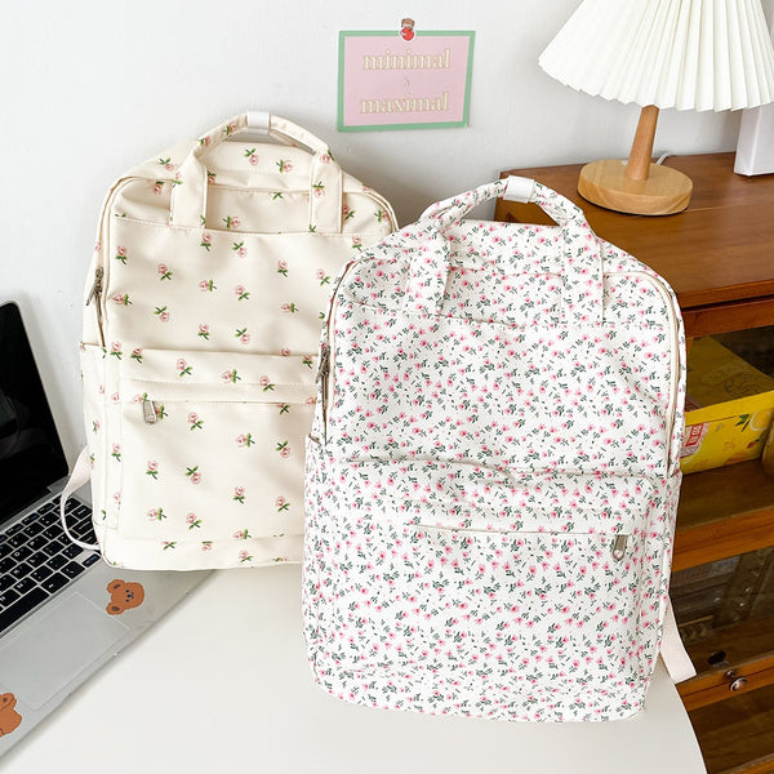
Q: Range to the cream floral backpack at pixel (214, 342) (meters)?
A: Roughly 1.093 m.
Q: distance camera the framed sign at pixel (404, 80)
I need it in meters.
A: Roughly 1.196 m.
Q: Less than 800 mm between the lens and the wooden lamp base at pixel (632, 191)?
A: Nope.
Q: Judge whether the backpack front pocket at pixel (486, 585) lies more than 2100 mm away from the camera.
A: Nope.
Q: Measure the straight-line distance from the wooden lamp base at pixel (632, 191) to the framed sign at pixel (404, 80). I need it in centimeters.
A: Roughly 25.2 cm.
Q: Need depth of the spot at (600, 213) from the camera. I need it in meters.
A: Roughly 1.218 m.
